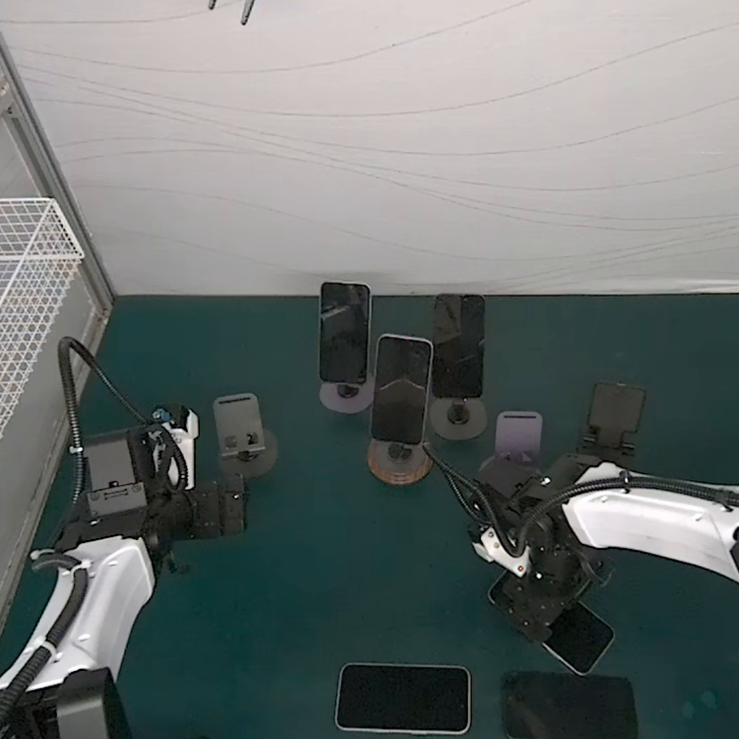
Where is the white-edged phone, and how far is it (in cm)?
(414, 698), 81.3 cm
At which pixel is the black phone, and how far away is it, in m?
(539, 703), 0.823 m
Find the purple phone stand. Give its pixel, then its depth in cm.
(517, 431), 95.6 cm
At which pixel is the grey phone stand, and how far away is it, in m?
(247, 449), 0.995 m
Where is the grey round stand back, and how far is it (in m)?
(454, 419), 1.096 m
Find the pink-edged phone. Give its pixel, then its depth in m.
(404, 367), 0.944 m
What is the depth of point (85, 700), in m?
0.426
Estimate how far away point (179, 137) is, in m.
1.040
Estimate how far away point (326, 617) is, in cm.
89.9
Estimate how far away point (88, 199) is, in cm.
112.4
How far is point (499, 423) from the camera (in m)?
0.956
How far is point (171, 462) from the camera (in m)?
0.761
